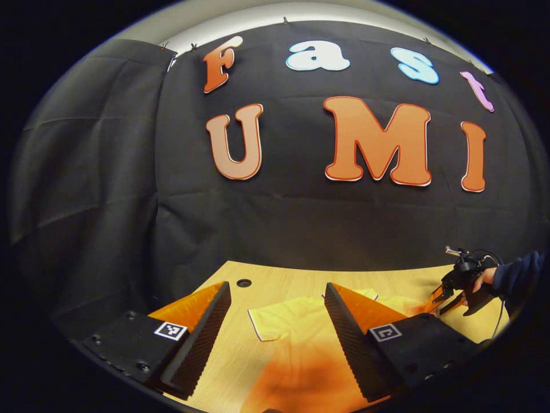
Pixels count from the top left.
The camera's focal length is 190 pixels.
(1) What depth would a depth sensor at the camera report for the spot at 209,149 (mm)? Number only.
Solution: 740
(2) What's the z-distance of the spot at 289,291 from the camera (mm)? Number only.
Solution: 554
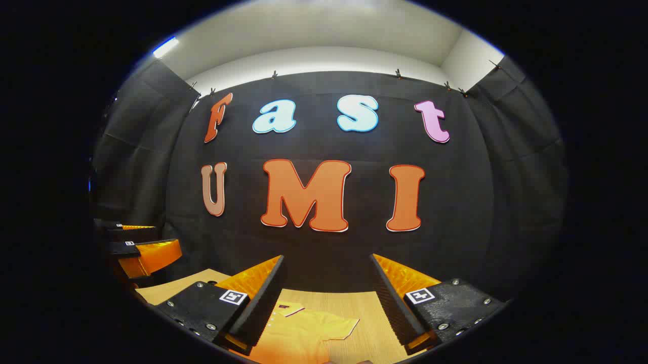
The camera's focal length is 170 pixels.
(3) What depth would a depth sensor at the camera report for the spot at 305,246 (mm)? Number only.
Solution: 599
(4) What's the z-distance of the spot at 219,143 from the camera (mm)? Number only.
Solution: 666
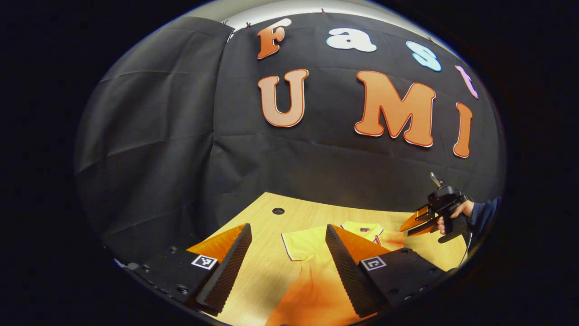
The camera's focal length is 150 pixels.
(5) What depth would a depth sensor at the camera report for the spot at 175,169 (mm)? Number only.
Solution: 574
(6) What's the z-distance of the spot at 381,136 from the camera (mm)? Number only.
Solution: 505
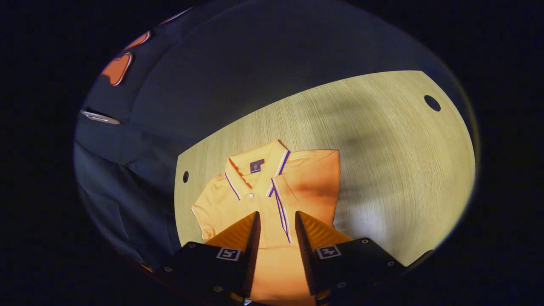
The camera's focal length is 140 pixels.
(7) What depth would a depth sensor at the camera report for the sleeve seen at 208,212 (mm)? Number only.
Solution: 332
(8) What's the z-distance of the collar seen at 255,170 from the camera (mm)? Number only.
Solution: 289
